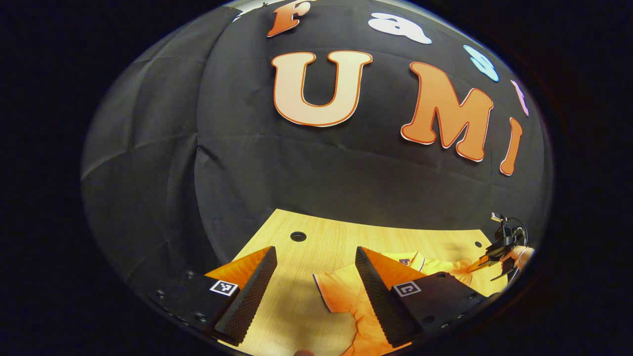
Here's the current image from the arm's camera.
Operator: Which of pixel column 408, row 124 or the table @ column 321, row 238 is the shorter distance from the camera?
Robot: pixel column 408, row 124
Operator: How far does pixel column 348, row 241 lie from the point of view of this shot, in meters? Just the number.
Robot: 0.497
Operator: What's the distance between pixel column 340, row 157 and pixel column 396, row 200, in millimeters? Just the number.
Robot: 275
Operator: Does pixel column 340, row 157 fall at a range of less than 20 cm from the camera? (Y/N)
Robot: N.
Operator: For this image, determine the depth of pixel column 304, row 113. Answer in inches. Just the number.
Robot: 17.9
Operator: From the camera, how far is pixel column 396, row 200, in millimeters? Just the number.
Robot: 522
